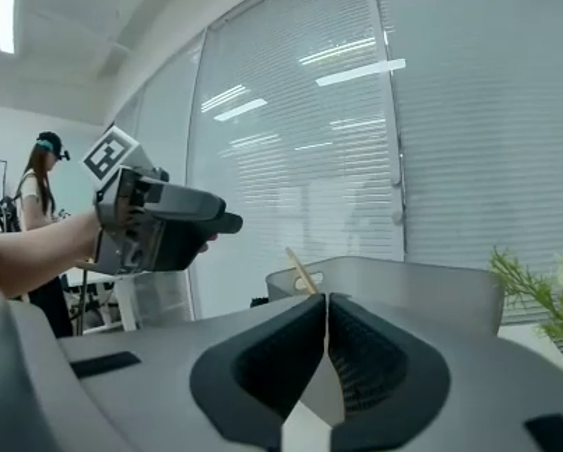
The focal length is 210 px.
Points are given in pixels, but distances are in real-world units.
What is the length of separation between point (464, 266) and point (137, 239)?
27.96 inches

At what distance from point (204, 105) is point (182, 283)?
106.7 cm

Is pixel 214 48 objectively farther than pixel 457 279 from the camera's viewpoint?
Yes

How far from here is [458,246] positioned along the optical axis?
18.33 inches

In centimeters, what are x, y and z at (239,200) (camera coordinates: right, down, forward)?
(-18.9, -10.9, 95.4)

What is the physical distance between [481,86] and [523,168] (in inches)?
11.07

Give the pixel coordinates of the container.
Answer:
(422, 286)

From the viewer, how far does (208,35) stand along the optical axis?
113.2 cm

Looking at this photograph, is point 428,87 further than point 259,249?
No

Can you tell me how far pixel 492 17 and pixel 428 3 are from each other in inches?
9.65

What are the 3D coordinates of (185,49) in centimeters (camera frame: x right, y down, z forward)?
(-86.2, -134.4, 132.6)

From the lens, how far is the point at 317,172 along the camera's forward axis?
0.71 metres

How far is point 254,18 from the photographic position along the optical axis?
871mm

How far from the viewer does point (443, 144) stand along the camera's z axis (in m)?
0.46

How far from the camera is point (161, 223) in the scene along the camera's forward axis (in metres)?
0.23

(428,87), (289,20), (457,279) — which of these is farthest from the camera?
(289,20)

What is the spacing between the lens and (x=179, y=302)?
1.38 m

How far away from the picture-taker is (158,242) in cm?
23.6
